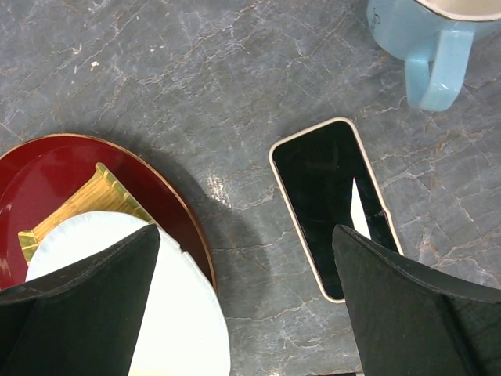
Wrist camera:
Left or right: which way must the jaws travel to line up with the phone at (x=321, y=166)? Reply in plain English. right
Determine if the end effector, advanced 5.4 centimetres along its pointing direction, would still be short of the light blue mug. True or false? true
lateral delta fingertips to the light blue mug
Roughly is fine. Reply in plain English. About 9 centimetres to the right.
How far to the side of the end effector does the red plate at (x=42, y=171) lie? Roughly is fine. Reply in plain English. Best guess: 22 centimetres to the left.
How far ahead, along the approach direction, is the red plate from the gripper fingers? Roughly is fine. Reply in plain English. 15 centimetres from the fingertips.
